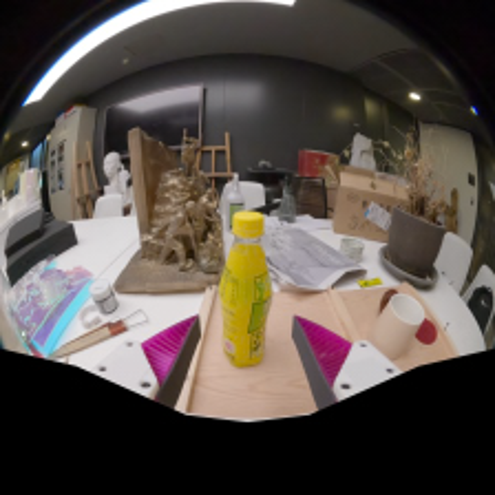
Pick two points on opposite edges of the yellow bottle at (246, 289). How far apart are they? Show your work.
Actual size ≈ 5.5 cm
Edge pixels: (219, 289), (270, 289)
Apparent size = 270 − 219 = 51 px
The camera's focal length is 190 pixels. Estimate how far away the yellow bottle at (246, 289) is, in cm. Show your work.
Distance from the camera = focal length × actual size ÷ apparent size = 190 × 5.5 ÷ 51 = 20.5 cm
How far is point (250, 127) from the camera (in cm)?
205.2
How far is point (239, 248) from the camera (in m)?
0.19
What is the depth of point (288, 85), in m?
1.80
